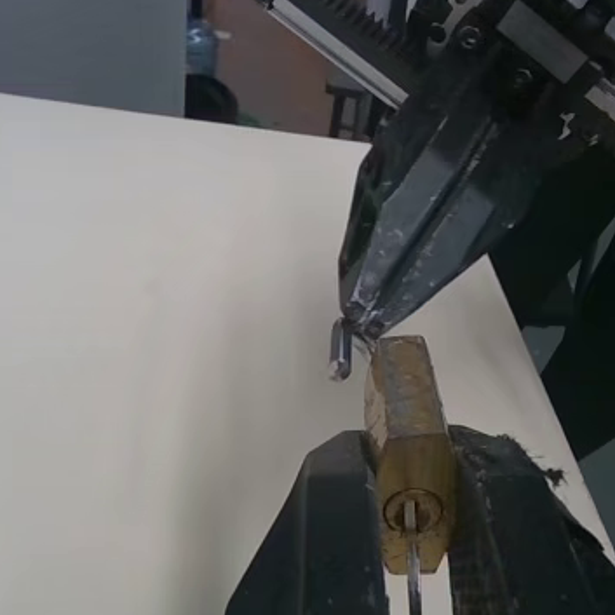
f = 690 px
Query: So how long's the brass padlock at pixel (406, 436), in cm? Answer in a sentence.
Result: The longest visible dimension of the brass padlock at pixel (406, 436) is 3.6 cm.
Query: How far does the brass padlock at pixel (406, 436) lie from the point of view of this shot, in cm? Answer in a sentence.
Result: The brass padlock at pixel (406, 436) is at a depth of 8.8 cm.
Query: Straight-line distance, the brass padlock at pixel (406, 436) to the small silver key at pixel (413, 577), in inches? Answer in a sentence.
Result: The brass padlock at pixel (406, 436) and the small silver key at pixel (413, 577) are 0.8 in apart.
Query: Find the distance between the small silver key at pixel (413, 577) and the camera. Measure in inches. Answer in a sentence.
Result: The small silver key at pixel (413, 577) appears at a camera distance of 3.6 in.
